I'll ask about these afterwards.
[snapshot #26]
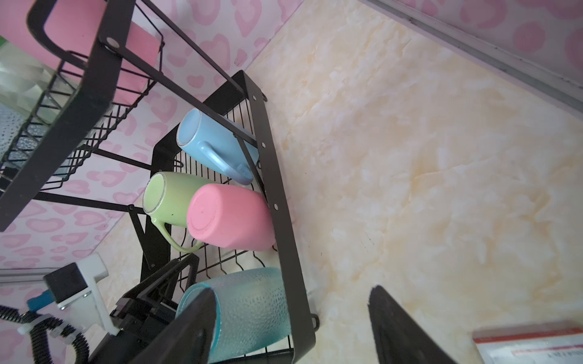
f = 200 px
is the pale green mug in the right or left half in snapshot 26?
left
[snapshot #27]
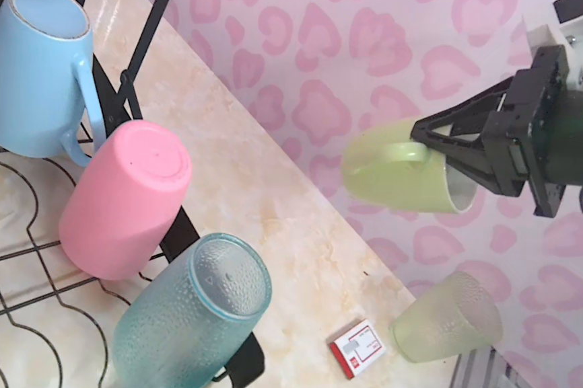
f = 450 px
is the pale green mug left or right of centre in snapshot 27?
right
